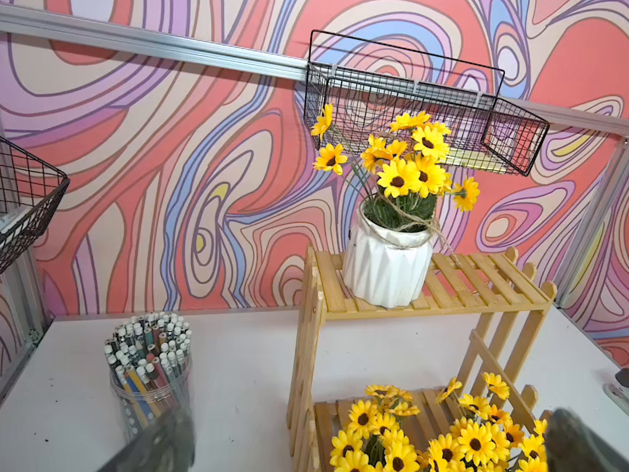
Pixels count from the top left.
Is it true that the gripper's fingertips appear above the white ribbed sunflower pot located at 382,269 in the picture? no
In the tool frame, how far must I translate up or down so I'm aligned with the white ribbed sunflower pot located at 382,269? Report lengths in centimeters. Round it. down 11
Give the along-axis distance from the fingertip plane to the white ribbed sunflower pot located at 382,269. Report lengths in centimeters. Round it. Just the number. 23
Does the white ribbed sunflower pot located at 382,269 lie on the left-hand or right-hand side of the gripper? right
